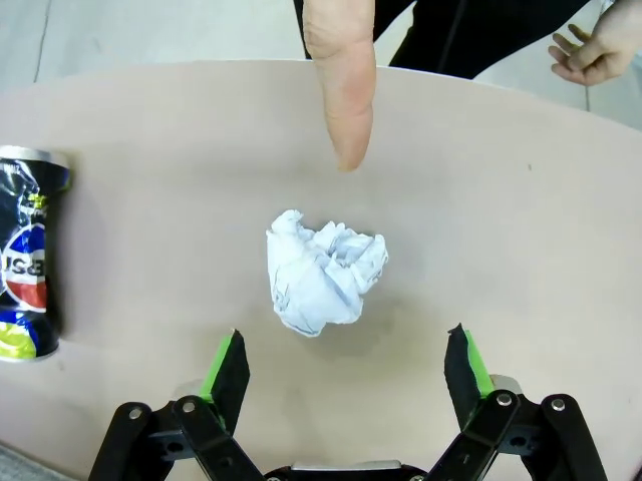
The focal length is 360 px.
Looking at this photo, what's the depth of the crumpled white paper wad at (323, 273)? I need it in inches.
6.3 in
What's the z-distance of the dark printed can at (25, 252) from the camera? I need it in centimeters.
13.9 cm
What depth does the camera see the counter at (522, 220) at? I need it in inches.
7.2 in
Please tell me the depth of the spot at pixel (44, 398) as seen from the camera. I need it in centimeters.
17.9 cm
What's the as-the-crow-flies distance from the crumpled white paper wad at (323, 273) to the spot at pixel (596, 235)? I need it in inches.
6.9 in
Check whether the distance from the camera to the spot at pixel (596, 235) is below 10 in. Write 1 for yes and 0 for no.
1
